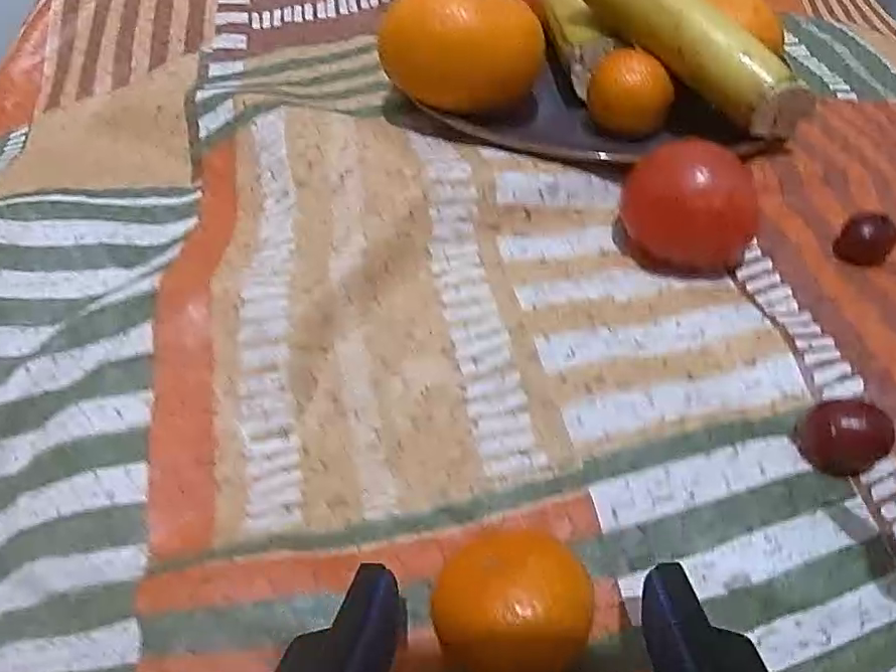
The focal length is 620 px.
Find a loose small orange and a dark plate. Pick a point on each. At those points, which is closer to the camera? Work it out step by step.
Loose small orange: pixel (513, 606), depth ≈ 11.8 cm
Dark plate: pixel (524, 131), depth ≈ 23.1 cm
Depths: 11.8 < 23.1
Answer: loose small orange
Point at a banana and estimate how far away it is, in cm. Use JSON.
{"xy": [685, 37], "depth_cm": 19.8}
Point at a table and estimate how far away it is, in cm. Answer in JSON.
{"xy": [50, 337], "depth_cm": 16.8}
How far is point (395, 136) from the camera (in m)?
0.22
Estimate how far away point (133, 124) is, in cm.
24.3
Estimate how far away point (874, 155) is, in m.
0.23
